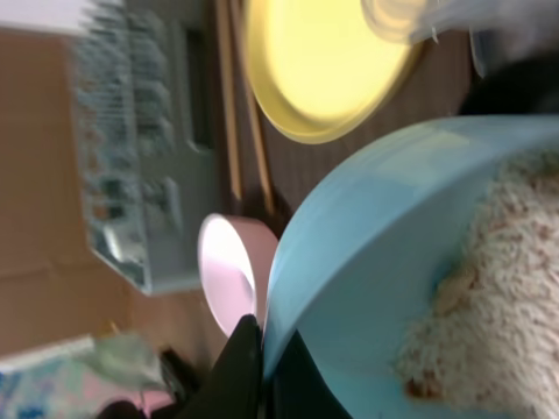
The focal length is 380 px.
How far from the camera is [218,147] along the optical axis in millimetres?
450

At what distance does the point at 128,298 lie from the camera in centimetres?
103.3

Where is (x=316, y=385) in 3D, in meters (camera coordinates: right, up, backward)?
(0.006, -0.030, -0.064)

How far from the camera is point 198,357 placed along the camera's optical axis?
600mm

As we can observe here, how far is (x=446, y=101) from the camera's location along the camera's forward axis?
0.210m

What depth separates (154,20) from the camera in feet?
1.384

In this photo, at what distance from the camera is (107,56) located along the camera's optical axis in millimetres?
691

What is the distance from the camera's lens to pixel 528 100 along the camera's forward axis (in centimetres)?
17.3

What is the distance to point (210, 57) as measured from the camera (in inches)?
17.30

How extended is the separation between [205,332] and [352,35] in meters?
0.453

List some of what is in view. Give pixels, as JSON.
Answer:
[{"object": "bowl", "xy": [381, 233]}]

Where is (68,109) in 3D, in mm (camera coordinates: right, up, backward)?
(-549, 259, -949)

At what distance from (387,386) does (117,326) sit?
107.1cm

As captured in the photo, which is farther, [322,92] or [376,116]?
[322,92]

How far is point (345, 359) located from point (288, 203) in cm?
22.4

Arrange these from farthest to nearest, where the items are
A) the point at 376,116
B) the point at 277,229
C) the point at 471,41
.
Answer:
the point at 277,229
the point at 376,116
the point at 471,41

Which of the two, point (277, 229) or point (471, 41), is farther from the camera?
point (277, 229)

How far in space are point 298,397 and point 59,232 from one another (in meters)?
1.060
